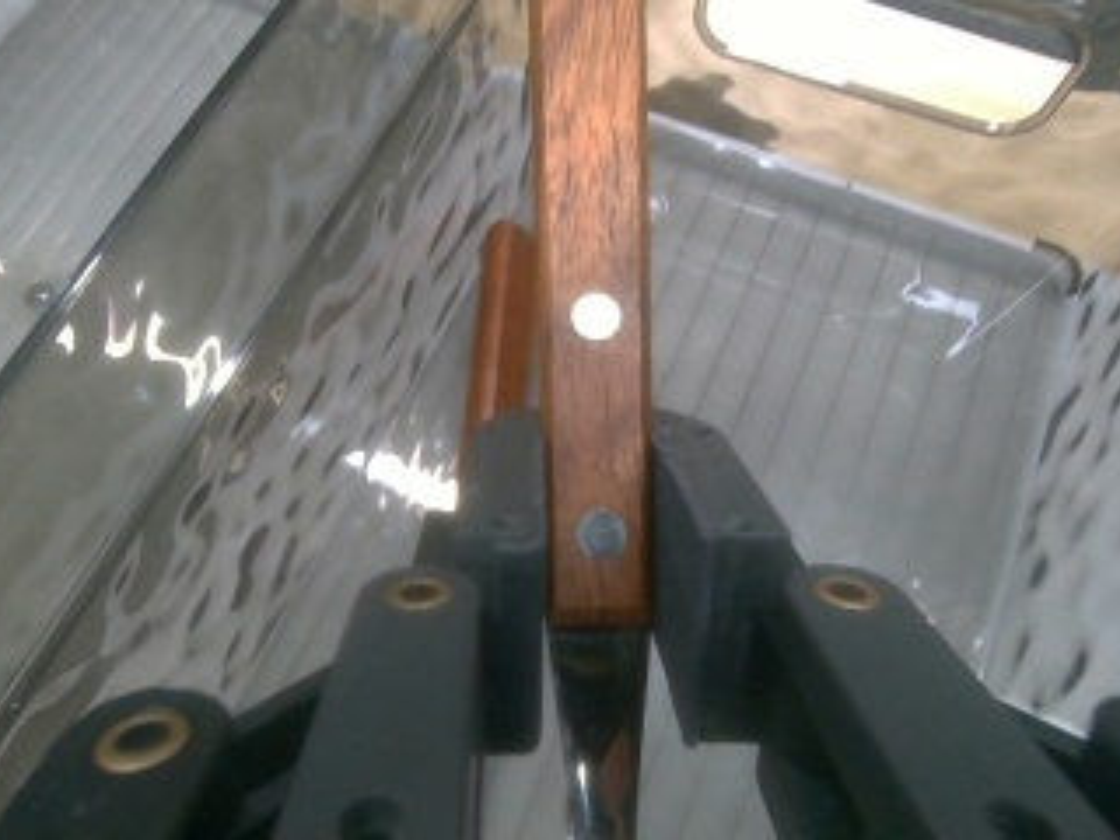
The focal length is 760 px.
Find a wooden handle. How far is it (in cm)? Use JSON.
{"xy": [593, 439], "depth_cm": 8.8}
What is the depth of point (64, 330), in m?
0.12
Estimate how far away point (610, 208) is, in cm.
8.6
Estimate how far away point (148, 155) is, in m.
0.23
